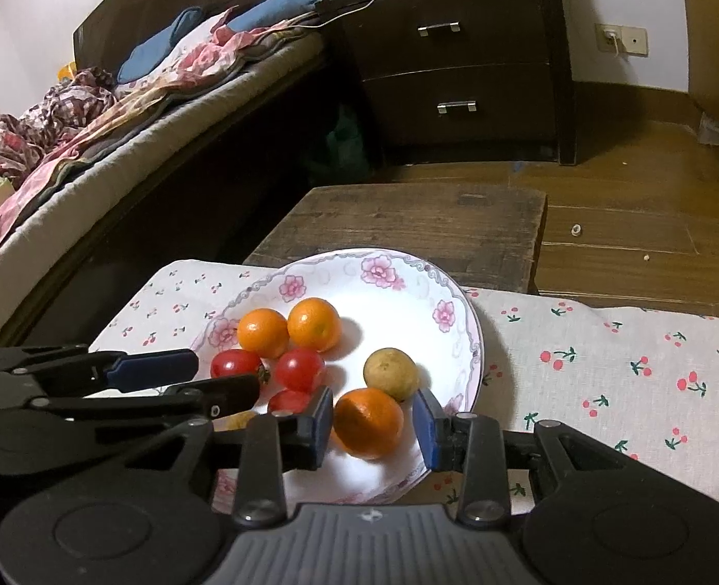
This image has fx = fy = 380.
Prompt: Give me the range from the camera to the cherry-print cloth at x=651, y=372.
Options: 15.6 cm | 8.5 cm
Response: 15.6 cm

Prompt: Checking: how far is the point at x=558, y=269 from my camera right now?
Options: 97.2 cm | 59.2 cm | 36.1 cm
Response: 59.2 cm

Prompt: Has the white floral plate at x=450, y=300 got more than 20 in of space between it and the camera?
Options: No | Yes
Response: No

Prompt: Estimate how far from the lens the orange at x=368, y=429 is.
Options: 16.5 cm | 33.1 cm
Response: 16.5 cm

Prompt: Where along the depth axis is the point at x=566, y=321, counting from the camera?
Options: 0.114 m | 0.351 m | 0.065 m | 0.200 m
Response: 0.200 m

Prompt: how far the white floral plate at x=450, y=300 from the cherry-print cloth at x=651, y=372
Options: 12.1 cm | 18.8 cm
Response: 12.1 cm

